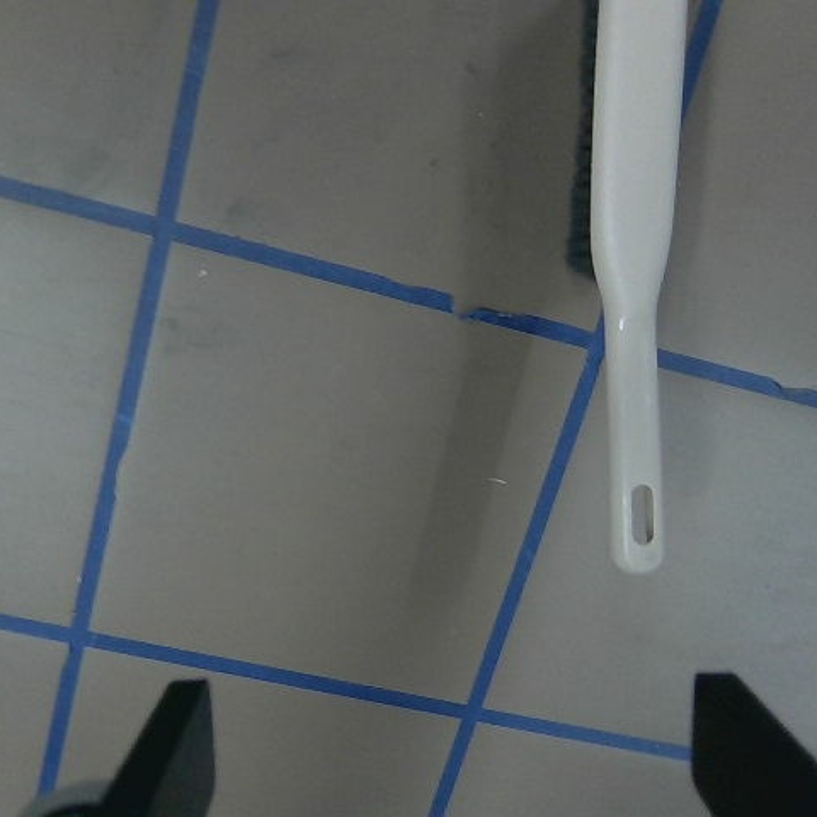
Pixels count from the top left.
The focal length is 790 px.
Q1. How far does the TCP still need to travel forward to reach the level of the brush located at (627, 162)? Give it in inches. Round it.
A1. It's 8 inches.

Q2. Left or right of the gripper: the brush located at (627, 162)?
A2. Right.

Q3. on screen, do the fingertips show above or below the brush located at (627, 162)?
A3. In the photo, the fingertips are below the brush located at (627, 162).

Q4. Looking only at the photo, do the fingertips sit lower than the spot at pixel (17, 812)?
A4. No.

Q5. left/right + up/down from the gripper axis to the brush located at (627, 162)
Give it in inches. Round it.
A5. Go 4 inches right and 6 inches up.

